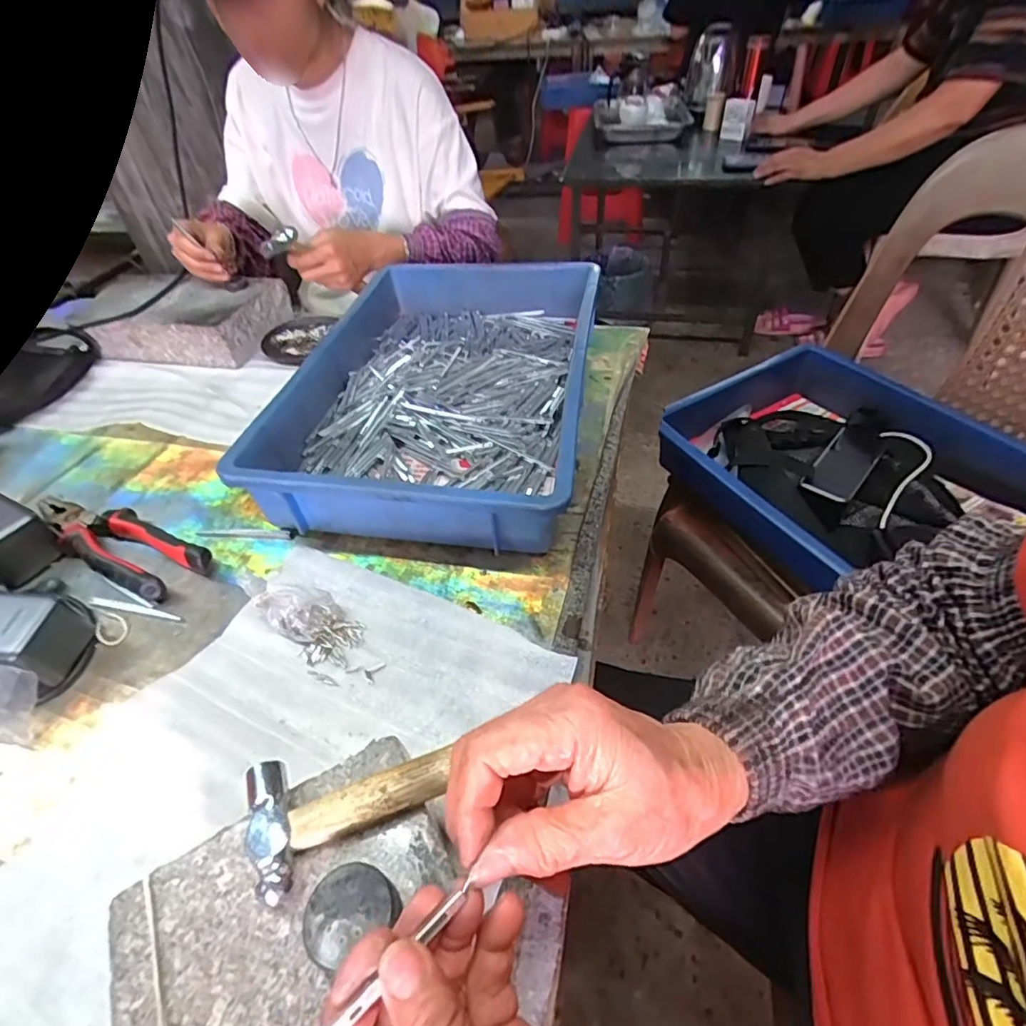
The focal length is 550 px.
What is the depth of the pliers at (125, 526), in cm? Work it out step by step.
Opposite edges: (49, 497), (202, 576)
Physical size across the line of sight ~ 15.8 cm
Size in the image = sqrt((202 - 49)**2 + (576 - 497)**2) = 172 px
Distance = focal length * physical size / size in the image = 550 * 15.8 / 172 = 50.5 cm
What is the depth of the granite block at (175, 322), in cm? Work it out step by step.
Opposite edges: (57, 310), (289, 319)
Physical size across the line of sight ~ 32.6 cm
Size in the image = sqrt((289 - 57)**2 + (319 - 310)**2) = 232 px
Distance = focal length * physical size / size in the image = 550 * 32.6 / 232 = 77.3 cm
